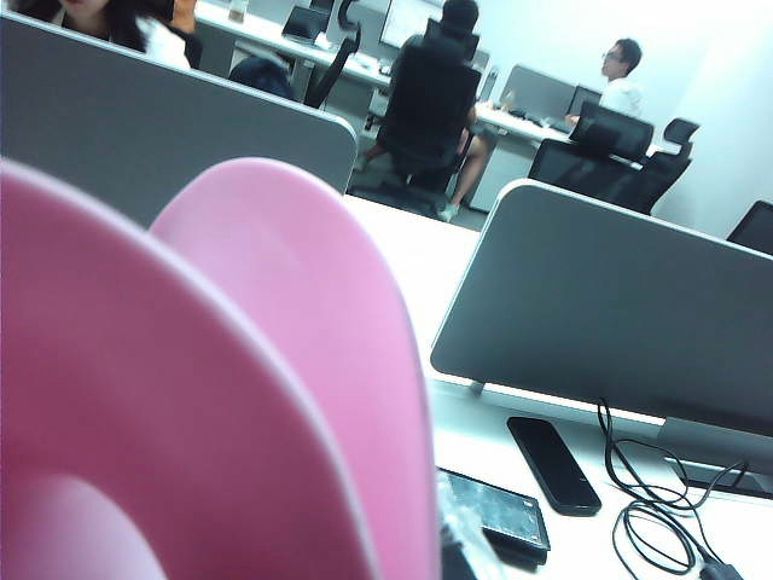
Figure out the length of the black phone at 562,480. A rough figure will do. -> 17 cm
